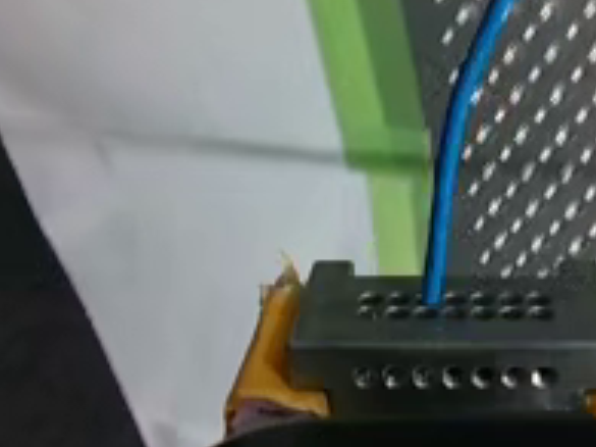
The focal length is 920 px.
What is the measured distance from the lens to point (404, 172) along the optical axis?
47.0 cm

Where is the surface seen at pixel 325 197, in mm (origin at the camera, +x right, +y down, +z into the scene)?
(15, -14, 507)

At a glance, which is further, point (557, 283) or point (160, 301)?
point (160, 301)

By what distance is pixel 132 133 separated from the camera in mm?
565

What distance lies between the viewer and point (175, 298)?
632 mm

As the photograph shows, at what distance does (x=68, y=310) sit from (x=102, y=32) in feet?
0.785

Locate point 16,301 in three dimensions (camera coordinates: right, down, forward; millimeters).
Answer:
(-192, 53, 680)

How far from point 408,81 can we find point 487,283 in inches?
12.99

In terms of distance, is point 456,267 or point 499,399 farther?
point 456,267

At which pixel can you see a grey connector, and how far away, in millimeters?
[459,326], 114 millimeters

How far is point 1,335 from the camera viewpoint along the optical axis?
0.680 m

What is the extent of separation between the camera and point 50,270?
680mm

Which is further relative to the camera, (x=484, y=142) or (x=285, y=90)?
(x=285, y=90)

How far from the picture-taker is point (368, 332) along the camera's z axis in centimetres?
11.5

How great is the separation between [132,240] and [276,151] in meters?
0.154

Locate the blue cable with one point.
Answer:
[487,47]

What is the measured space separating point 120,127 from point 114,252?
10.6cm

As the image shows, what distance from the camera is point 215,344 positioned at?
635 mm

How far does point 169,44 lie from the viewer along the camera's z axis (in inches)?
20.21
